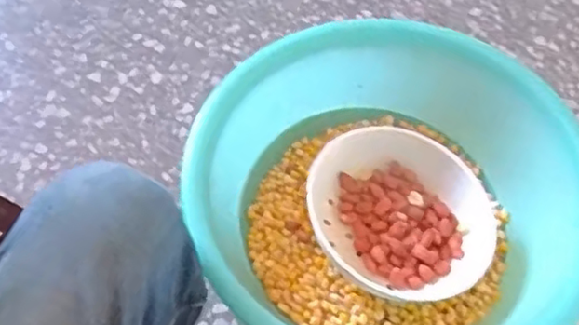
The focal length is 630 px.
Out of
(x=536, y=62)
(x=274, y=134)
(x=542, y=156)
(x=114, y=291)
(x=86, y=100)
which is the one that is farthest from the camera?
(x=536, y=62)

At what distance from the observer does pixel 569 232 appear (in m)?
0.500

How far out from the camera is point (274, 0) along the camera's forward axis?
3.528 ft

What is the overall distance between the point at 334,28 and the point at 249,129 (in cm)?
12.6

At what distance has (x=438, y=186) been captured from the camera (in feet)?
1.925

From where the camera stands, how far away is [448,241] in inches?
22.04

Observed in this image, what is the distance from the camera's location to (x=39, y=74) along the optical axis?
0.941m

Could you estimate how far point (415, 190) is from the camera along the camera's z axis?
581mm

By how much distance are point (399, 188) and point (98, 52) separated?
58.9cm

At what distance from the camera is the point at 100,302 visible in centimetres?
36.1

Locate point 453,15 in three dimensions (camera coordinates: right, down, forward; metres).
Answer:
(0.283, -0.254, 1.093)

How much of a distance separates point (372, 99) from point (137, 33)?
49.9 centimetres

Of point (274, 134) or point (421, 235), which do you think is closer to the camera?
point (421, 235)

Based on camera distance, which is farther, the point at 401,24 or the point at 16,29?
the point at 16,29

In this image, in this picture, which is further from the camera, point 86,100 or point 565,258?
point 86,100

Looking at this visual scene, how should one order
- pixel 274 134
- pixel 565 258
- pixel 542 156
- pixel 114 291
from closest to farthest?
pixel 114 291 < pixel 565 258 < pixel 542 156 < pixel 274 134

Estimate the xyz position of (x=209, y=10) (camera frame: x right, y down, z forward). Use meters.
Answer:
(-0.131, -0.249, 1.040)

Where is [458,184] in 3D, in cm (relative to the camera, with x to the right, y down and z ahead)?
(15.4, 2.0, 57.6)

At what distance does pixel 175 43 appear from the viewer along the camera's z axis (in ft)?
3.282

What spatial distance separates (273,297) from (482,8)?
769 mm

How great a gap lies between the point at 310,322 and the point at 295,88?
22.0 centimetres

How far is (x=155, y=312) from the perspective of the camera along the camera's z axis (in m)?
0.390

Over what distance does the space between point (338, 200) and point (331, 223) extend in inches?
1.14
